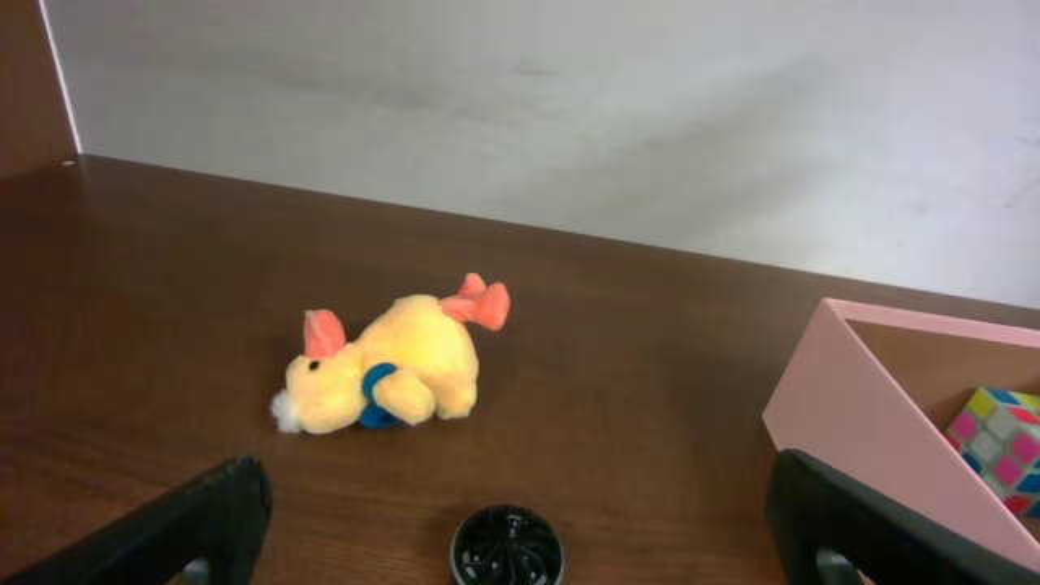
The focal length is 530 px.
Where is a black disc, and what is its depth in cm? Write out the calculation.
Position in the image: (507, 551)
Opposite edges: (452, 544), (559, 544)
Size in the image = 559 - 452 = 107 px
True size ≈ 5.0 cm
Depth = focal length * true size / size in the image = 530 * 5.0 / 107 = 24.8 cm
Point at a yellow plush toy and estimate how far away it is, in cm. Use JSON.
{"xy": [387, 379], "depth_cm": 29.9}
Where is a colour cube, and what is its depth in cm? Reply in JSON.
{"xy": [995, 429], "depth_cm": 33.0}
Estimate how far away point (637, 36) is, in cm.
51.2
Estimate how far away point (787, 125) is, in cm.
54.3
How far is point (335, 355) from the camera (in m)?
0.31
